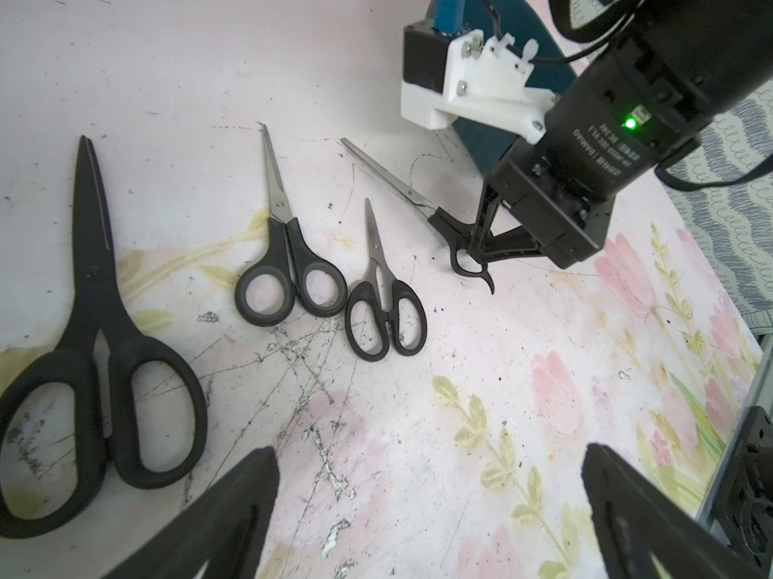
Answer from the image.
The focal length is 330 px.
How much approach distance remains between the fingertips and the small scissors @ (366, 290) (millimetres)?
Approx. 137 mm.
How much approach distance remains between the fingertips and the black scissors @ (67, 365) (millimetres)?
Approx. 47 mm.
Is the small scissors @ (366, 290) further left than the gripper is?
yes
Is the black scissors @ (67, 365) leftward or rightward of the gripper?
Left, that's it.
